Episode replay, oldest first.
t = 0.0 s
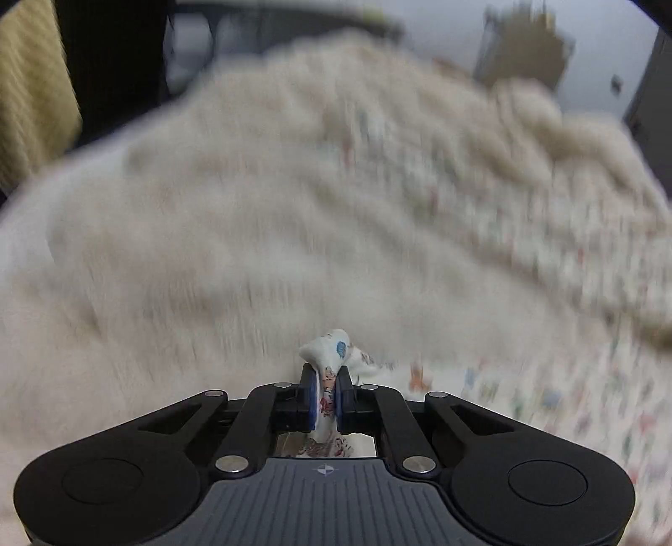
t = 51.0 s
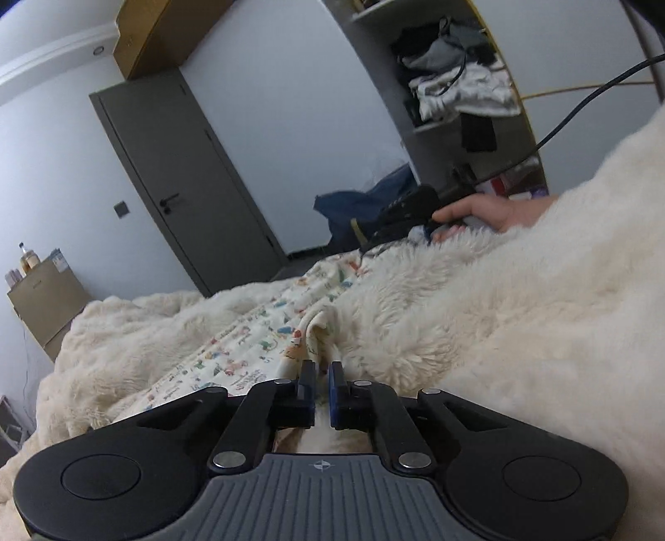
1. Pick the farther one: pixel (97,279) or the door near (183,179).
the door near (183,179)
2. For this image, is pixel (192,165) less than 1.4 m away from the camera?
nope
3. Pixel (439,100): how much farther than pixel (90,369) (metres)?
approx. 0.542 m
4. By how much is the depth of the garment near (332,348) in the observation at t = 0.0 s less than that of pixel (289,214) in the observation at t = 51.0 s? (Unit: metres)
2.308 m
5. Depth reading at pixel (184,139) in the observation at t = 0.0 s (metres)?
approx. 0.280 m
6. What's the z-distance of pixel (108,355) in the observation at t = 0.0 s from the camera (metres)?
approx. 0.162 m
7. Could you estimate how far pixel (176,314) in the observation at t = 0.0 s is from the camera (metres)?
approx. 0.181 m
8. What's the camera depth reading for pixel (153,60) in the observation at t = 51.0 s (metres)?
approx. 1.632 m
